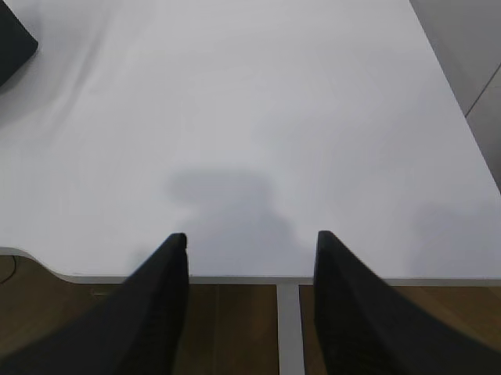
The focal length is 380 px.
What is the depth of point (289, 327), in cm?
97.6
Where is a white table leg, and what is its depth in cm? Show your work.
Position in the image: (291, 358)
Opposite edges: (278, 330), (301, 328)
Apparent size = √((301 - 278)² + (330 - 328)²) = 23 px
Physical size ≈ 5.9 cm
Distance = focal length × physical size / apparent size = 380 × 5.9 / 23 = 97.5 cm
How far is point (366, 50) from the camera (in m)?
0.485
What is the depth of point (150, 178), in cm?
35.9
